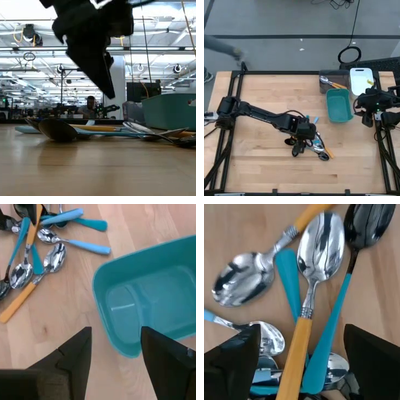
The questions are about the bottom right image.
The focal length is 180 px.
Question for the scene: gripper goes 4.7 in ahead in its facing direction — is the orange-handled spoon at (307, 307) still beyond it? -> nope
